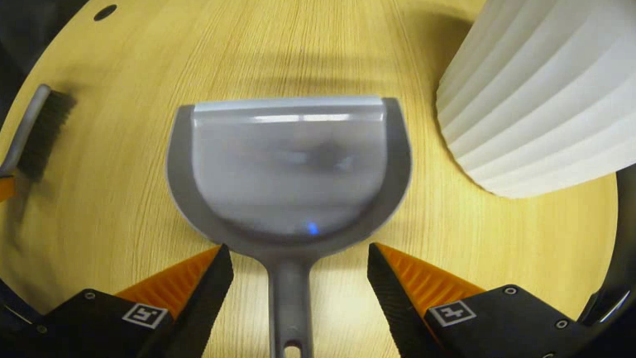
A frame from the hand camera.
(1) Looking at this photo, is point <361, 289> or point <348, 45> farther from where the picture was taken?
A: point <361, 289>
B: point <348, 45>
Solution: B
(2) From where this photo was taken, how far away is point <236, 300>?
A: 0.619 m
B: 0.198 m
C: 1.095 m
D: 0.350 m
Solution: B
(3) Between point <123, 146> and point <217, 16>, what's closest to the camera?
A: point <217, 16>
B: point <123, 146>
Solution: B
(4) What's the camera's distance to point <421, 167>?
A: 0.708 m
B: 0.240 m
C: 0.139 m
D: 0.412 m
Solution: B
(5) distance camera point <480, 243>
A: 0.221 m
B: 0.148 m
Solution: A
